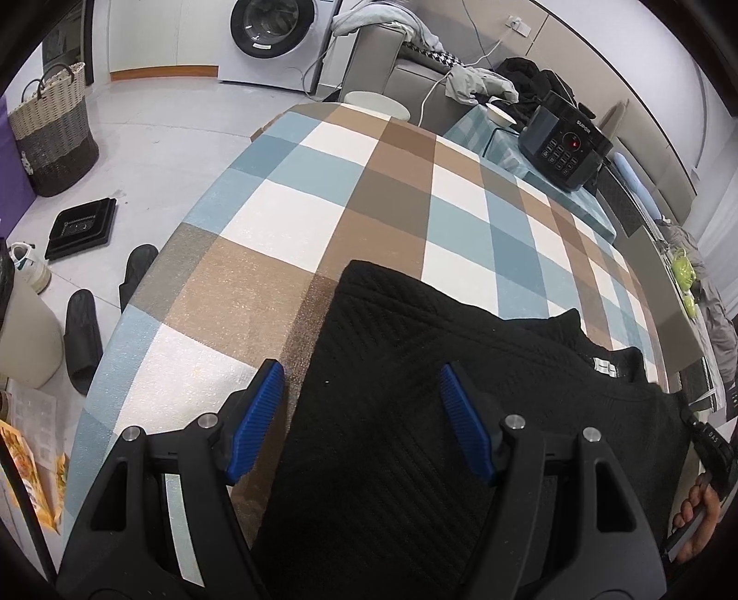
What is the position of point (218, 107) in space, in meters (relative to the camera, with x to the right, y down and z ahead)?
(-0.789, -1.006, 1.185)

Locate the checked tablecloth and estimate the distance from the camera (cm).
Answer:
(322, 207), 21.0 cm

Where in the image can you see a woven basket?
(50, 134)

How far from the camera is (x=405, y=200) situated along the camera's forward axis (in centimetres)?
24.2

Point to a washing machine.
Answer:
(272, 27)

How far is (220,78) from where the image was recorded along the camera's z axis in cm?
134.1

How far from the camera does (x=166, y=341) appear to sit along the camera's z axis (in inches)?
5.05

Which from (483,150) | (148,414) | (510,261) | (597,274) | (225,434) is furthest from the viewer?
(483,150)

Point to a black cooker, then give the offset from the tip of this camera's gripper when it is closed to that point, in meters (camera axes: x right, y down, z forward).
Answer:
(567, 147), offset (0.613, -0.461, 0.479)

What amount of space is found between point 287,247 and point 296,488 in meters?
0.14

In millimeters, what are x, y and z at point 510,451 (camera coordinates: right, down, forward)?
(42, 45, 63)

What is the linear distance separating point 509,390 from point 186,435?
6.58 inches

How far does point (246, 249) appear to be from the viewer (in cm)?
17.2

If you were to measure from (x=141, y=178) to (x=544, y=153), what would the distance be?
4.686 feet

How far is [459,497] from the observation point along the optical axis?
0.11 metres

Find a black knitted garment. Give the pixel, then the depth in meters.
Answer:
(415, 333), 0.156 meters

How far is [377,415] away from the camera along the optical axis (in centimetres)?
12.7

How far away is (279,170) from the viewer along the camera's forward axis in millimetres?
221

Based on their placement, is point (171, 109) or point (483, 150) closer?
point (483, 150)

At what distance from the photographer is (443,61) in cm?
110.9

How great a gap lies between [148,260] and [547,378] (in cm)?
86.2

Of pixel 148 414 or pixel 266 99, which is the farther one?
pixel 266 99
